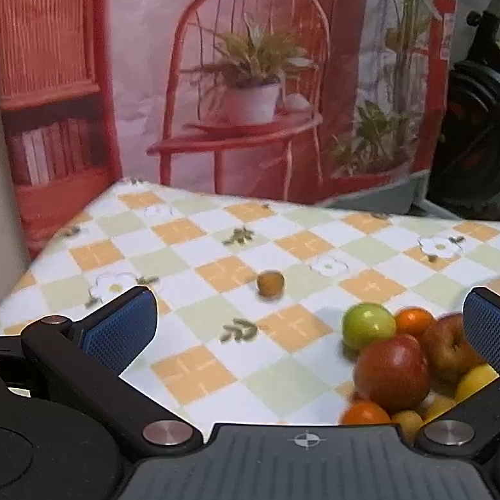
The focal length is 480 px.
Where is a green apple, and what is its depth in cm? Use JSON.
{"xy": [367, 325], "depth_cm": 39.7}
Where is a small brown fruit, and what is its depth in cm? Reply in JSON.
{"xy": [271, 283], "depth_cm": 47.6}
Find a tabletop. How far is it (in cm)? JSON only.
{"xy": [203, 252], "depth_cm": 54.8}
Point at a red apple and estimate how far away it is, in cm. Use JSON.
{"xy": [390, 374], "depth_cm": 33.0}
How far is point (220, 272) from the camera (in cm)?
51.5
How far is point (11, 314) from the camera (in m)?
0.40
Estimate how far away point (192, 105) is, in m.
0.95
